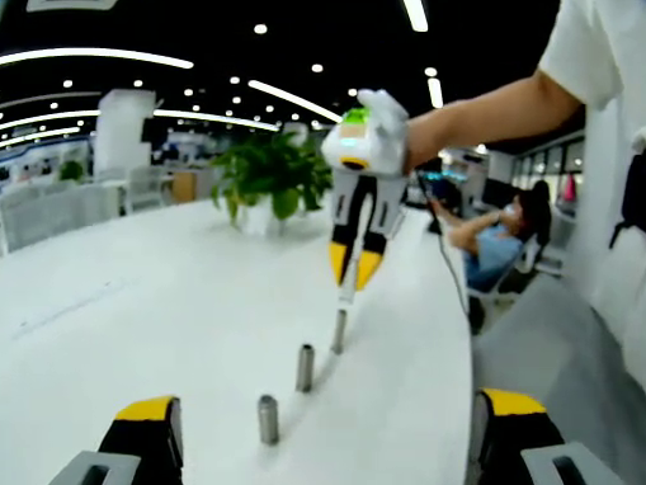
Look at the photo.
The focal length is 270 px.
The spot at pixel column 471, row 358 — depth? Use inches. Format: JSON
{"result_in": 12.4}
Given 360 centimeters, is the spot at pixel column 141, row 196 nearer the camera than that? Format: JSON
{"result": true}
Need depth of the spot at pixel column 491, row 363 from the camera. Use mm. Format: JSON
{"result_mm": 289}
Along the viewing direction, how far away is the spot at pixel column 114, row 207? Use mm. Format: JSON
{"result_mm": 2115}
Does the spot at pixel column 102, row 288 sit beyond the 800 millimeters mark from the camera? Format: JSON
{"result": false}
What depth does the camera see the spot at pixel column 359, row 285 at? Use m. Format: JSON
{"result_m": 0.288}
